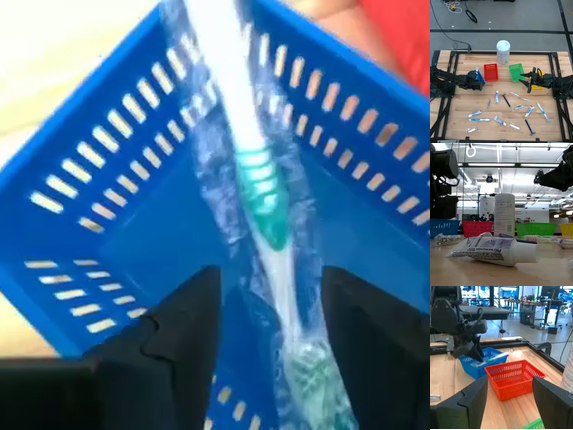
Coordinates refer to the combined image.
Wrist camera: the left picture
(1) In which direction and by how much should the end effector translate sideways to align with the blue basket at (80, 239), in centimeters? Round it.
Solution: 7 centimeters to the left
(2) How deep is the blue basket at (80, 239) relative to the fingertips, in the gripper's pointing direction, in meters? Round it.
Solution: 0.04 meters
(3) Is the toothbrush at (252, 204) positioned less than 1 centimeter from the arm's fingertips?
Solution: no
